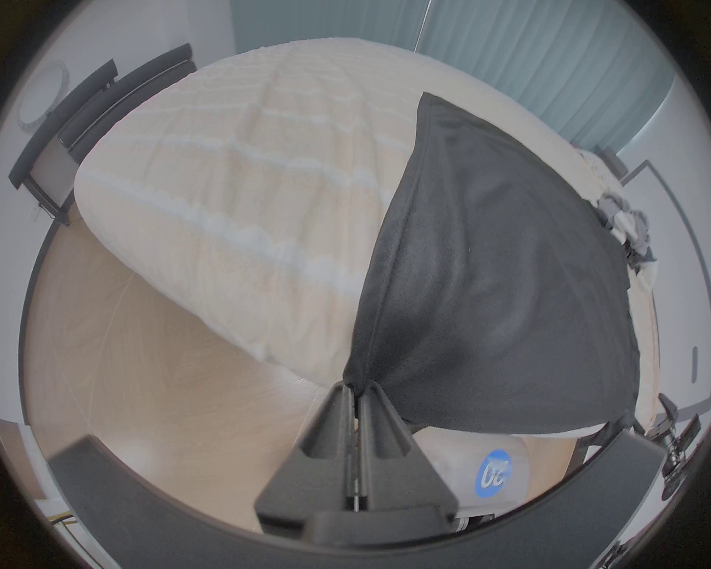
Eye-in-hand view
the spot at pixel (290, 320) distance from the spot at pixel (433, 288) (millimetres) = 90
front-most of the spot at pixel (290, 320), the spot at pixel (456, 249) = spot at pixel (290, 320)
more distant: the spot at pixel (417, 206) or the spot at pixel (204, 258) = spot at pixel (417, 206)
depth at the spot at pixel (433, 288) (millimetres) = 119
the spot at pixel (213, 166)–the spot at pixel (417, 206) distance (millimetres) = 173
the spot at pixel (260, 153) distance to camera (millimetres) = 137
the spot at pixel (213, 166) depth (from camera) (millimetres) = 125
